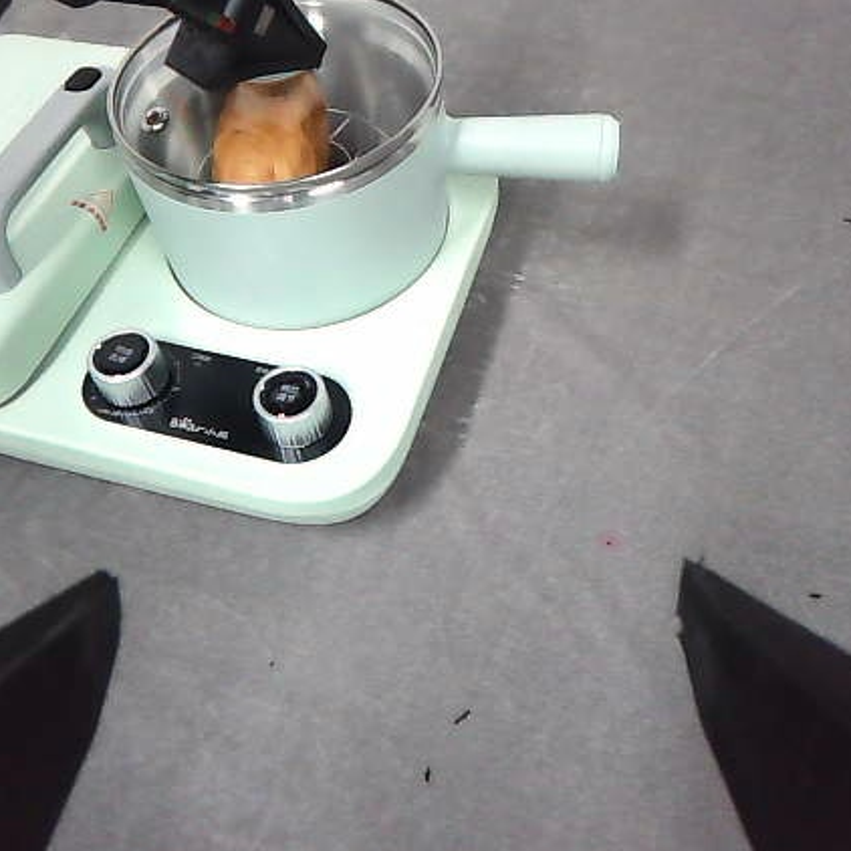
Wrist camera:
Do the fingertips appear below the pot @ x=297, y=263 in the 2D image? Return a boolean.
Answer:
True.
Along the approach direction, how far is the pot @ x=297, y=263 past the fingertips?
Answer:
30.0 cm.
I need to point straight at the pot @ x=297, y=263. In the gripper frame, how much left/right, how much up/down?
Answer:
Left 4.6 cm, then down 2.8 cm.
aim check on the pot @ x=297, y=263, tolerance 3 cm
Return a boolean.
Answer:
False
